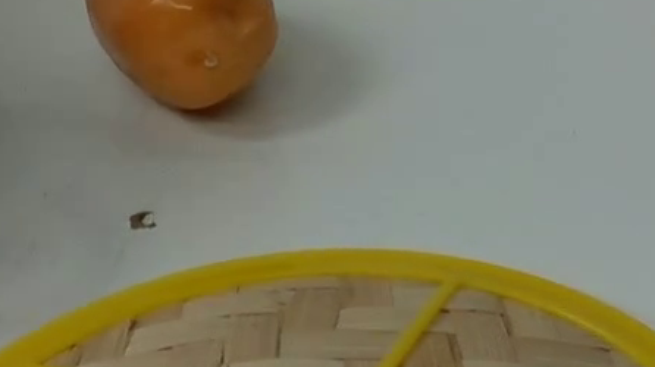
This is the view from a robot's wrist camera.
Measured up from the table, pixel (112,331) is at 1.8 centimetres.
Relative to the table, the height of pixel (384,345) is 2.7 centimetres.
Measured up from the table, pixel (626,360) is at 1.8 centimetres.
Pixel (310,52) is 0.0 centimetres above the table.
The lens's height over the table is 24.4 centimetres.
